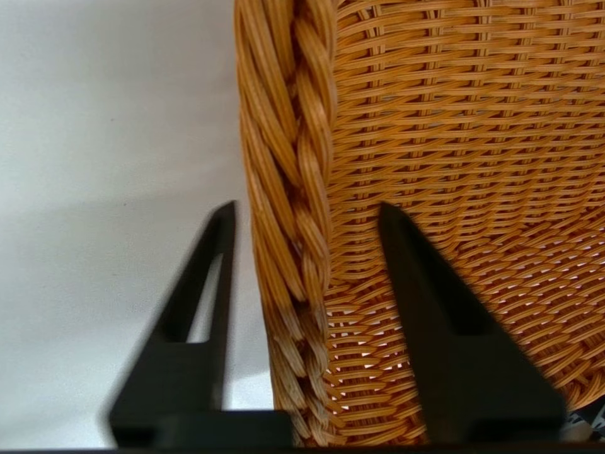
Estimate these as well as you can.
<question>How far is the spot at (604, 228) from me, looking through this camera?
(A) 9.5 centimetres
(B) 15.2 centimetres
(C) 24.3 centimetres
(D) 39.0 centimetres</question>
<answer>(C) 24.3 centimetres</answer>
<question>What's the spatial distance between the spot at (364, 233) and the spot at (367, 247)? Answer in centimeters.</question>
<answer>0.8 centimetres</answer>
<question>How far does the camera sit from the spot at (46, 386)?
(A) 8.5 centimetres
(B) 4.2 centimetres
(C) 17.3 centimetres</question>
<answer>(C) 17.3 centimetres</answer>
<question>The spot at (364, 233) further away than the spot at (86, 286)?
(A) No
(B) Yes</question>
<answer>(B) Yes</answer>
